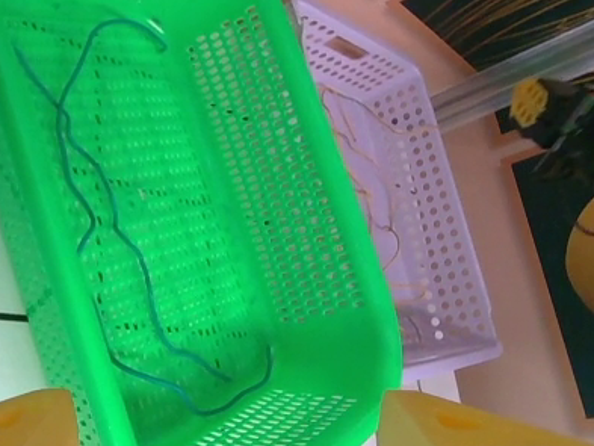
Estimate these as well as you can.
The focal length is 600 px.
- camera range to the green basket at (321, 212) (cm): 45.6
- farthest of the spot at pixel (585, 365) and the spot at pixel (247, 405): spot at pixel (585, 365)
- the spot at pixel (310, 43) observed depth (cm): 58.9
